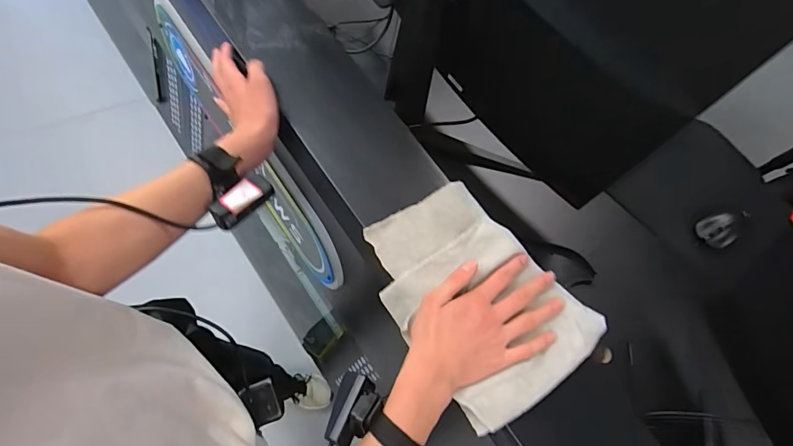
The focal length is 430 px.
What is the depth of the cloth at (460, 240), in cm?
48.8
